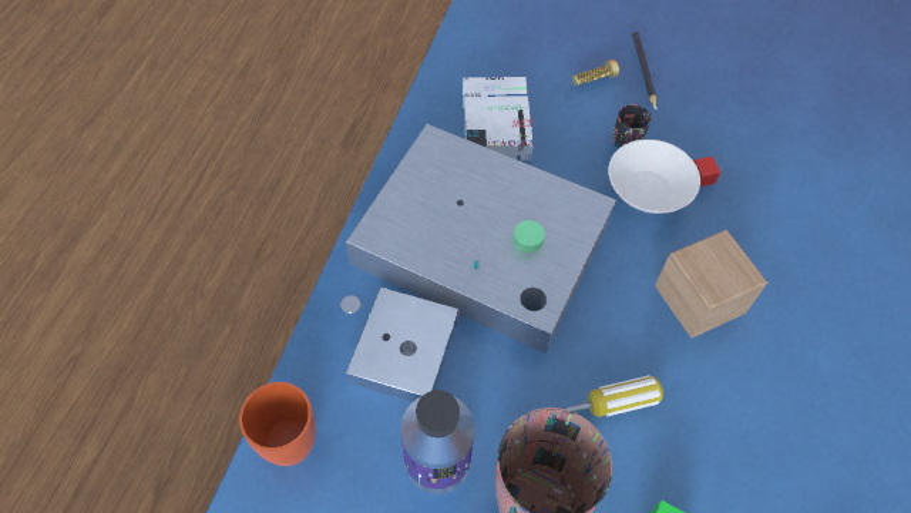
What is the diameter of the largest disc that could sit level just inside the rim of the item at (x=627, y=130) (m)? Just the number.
0.030
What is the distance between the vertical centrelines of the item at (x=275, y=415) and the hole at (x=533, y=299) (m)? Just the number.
0.231
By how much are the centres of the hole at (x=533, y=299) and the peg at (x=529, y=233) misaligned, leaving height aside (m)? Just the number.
0.060
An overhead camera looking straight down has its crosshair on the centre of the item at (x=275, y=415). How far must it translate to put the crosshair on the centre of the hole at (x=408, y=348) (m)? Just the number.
0.121
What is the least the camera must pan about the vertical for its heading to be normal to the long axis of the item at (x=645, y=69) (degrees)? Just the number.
86
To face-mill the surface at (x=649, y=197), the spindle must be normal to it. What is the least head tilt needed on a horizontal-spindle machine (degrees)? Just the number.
90
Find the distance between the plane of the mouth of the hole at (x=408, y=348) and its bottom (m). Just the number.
0.017
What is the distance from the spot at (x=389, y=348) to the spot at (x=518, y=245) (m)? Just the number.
0.145
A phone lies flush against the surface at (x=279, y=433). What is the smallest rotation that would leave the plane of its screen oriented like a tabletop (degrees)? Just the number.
1
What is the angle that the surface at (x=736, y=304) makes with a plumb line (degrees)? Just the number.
1
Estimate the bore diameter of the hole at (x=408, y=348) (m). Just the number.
0.015
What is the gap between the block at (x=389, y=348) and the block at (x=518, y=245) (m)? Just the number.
0.006
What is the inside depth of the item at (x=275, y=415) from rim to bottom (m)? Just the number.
0.060
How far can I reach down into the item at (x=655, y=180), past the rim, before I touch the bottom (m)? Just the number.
0.025
